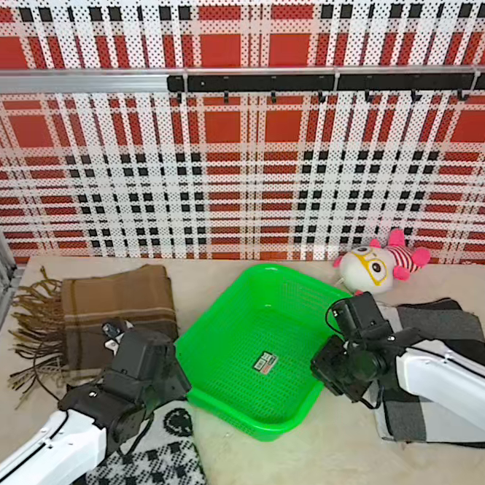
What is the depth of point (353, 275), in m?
1.146
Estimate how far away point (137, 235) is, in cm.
124.2
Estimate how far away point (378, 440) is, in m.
0.960
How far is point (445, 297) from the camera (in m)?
1.152
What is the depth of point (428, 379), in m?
0.632
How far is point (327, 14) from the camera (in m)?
0.851
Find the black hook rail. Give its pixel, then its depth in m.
(272, 83), 0.894 m
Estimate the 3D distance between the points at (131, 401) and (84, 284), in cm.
59.4
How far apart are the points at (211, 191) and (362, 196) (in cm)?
32.9
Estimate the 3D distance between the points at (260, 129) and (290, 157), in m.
0.089
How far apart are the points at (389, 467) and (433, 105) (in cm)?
66.2
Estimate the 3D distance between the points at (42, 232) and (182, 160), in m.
0.385
